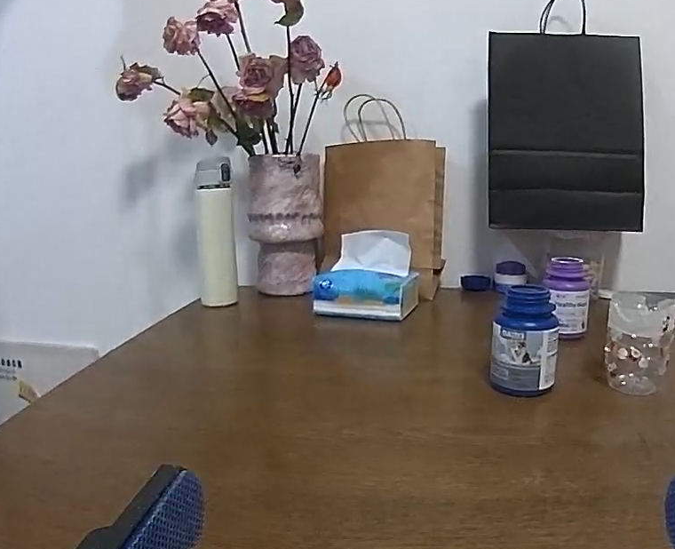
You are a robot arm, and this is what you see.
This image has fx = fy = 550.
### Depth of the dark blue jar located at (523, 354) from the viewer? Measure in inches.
18.5 inches

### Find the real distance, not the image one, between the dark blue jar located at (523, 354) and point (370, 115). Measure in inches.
23.9 inches

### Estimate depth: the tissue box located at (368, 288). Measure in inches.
29.6 inches

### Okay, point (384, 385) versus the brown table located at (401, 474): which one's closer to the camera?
The brown table located at (401, 474)

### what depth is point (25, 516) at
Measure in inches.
12.0 inches

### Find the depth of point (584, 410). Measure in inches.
17.3 inches

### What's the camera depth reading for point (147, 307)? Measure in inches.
43.4 inches

